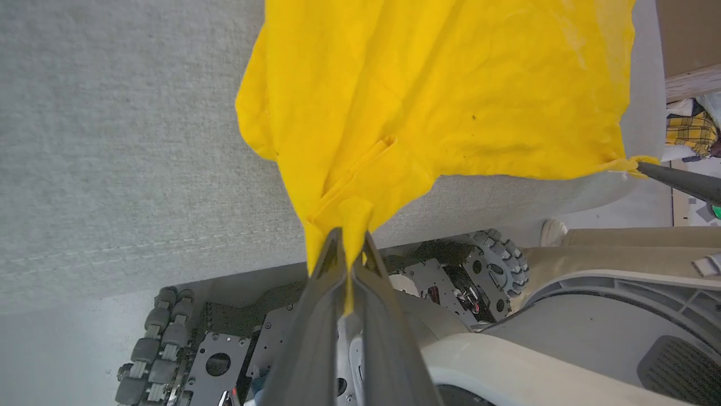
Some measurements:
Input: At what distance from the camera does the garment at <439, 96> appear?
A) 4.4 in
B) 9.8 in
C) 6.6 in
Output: C) 6.6 in
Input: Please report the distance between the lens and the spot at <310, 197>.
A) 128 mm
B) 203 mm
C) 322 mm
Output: A) 128 mm
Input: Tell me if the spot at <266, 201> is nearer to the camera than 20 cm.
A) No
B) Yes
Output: B) Yes
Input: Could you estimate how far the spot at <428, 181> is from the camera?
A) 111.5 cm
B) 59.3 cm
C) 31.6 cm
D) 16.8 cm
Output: D) 16.8 cm
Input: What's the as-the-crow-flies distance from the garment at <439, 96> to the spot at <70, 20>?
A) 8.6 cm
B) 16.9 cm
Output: B) 16.9 cm
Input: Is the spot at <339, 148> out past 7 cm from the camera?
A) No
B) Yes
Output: B) Yes
